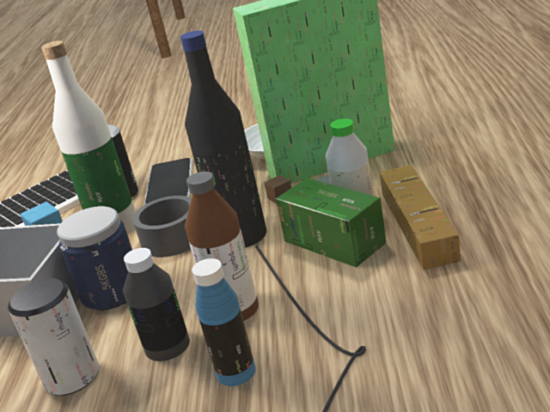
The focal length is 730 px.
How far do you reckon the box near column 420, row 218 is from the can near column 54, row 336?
46.7 cm

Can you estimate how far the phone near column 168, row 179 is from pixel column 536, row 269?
63.6 cm

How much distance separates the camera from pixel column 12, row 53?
227.6 cm

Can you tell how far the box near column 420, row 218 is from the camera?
93.8 cm

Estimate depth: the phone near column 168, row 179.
125.3 cm

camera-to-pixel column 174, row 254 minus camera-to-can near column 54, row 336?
26.1 cm

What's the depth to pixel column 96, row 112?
105.3 cm

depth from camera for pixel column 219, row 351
76.9 cm

